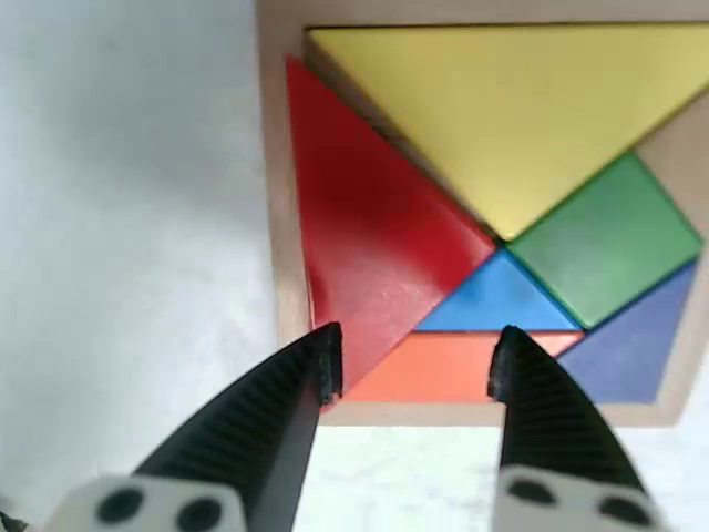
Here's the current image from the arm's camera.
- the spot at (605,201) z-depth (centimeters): 14.1
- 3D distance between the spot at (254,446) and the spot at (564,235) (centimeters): 10.4
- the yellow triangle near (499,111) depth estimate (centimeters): 12.9
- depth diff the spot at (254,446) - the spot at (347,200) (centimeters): -4.9
